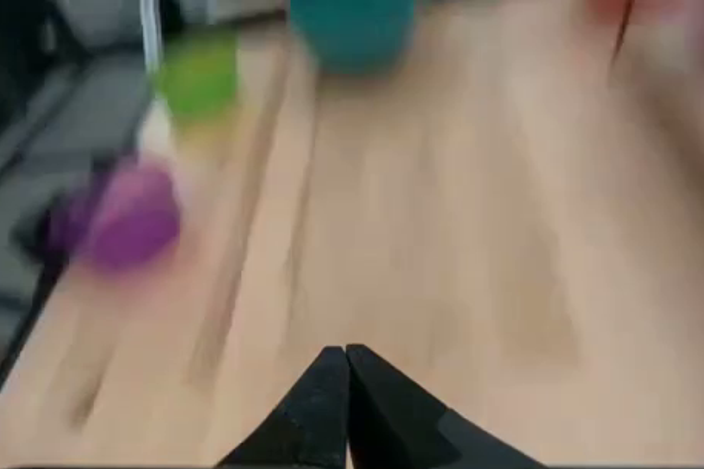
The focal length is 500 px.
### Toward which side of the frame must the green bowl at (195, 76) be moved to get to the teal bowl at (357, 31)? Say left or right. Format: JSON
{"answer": "right"}

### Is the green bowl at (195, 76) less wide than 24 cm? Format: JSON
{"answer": true}

